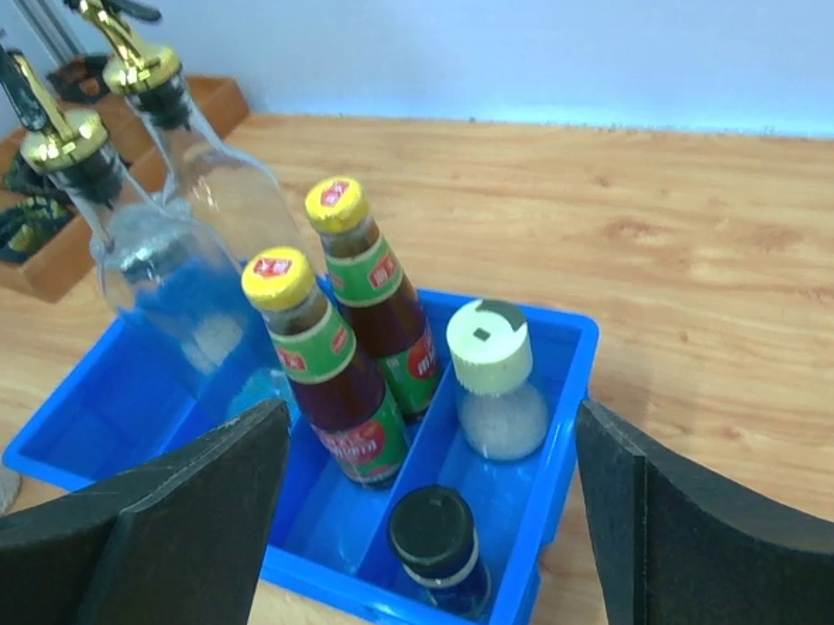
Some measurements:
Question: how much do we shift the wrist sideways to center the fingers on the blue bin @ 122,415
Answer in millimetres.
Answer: 246 mm left

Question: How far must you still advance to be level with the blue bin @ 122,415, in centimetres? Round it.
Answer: ~17 cm

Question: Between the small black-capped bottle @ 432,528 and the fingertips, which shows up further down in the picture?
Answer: the small black-capped bottle @ 432,528

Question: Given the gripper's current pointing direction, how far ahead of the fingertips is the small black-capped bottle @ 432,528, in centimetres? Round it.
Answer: ~3 cm

